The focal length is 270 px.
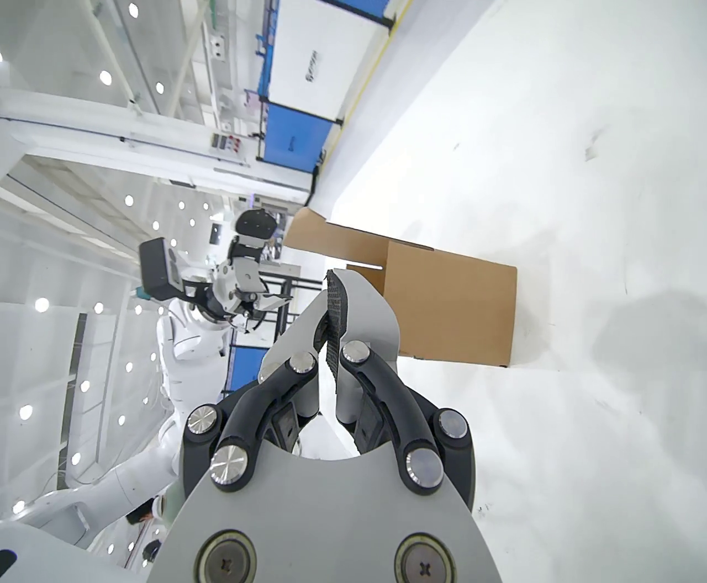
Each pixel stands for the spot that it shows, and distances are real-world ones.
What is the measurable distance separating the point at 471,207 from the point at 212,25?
5364 mm

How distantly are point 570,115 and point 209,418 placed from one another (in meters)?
0.277

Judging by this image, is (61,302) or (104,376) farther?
(104,376)

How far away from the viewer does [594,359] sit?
0.481ft

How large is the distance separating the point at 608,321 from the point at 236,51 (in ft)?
17.514

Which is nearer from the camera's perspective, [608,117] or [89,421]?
[608,117]

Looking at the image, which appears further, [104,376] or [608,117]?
[104,376]

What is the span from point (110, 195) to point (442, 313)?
5.474 metres

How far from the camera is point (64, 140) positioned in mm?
3033

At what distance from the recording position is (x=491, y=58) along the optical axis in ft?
0.840

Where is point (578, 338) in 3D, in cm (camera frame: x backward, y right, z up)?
(-15.7, 15.1, -3.5)

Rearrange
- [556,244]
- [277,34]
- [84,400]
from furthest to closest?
1. [84,400]
2. [277,34]
3. [556,244]

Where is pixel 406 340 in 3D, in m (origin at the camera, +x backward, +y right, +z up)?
(-0.189, 0.047, -0.041)

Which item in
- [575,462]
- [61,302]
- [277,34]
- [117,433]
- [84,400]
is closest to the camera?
[575,462]

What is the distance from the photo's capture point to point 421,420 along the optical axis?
0.216ft

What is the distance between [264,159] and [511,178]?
4.832m

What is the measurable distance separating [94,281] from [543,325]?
5.755 m

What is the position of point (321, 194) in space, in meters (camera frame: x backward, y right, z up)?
(-4.293, -0.308, 1.434)

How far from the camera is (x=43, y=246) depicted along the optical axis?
10.947ft

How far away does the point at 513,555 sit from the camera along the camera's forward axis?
16.8 cm

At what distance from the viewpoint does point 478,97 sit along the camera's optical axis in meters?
0.271

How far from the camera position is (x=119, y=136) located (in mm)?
3324

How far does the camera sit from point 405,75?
6.468 feet
